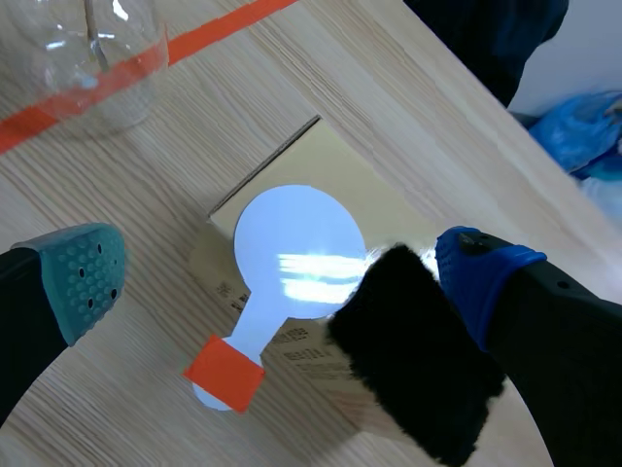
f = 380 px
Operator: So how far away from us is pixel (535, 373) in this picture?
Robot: The depth is 7.7 cm.
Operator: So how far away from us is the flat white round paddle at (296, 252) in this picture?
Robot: The depth is 19.5 cm.
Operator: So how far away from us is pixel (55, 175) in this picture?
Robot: The depth is 26.4 cm.
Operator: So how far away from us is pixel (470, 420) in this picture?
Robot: The depth is 18.9 cm.
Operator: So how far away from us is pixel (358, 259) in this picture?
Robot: The depth is 20.4 cm.
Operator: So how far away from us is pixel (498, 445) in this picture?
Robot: The depth is 31.3 cm.
